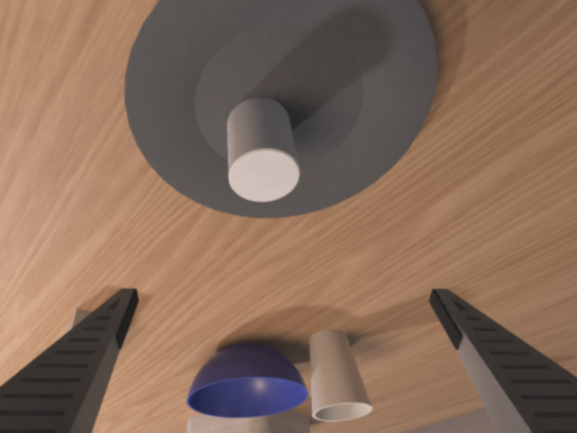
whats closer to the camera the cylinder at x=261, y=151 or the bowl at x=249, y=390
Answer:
The cylinder sits closer.
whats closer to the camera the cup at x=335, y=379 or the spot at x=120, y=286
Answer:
The spot at x=120, y=286 sits closer.
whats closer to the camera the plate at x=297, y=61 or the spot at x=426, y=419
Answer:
The plate at x=297, y=61 sits closer.
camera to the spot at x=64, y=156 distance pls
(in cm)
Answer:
Close to 28.5 cm.
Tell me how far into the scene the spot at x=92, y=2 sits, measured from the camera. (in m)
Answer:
The camera is 0.213 m from the spot at x=92, y=2.
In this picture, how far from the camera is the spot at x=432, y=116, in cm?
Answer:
Depth: 30.4 cm.
